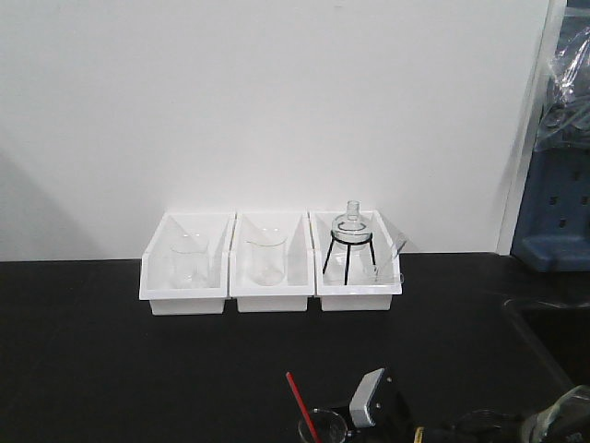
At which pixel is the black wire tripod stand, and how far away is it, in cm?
(348, 252), 101.9 cm
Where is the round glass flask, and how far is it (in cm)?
(353, 226), 89.2 cm
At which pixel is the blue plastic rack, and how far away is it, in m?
(551, 234), 1.013 m
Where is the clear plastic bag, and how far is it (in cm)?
(565, 124), 85.0 cm
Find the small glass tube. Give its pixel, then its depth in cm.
(395, 254), 83.6 cm
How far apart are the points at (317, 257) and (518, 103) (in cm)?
52.3
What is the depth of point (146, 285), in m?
0.815
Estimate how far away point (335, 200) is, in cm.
99.9
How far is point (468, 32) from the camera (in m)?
0.873
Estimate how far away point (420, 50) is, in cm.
88.0
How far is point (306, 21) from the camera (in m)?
0.848
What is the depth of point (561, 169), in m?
0.954
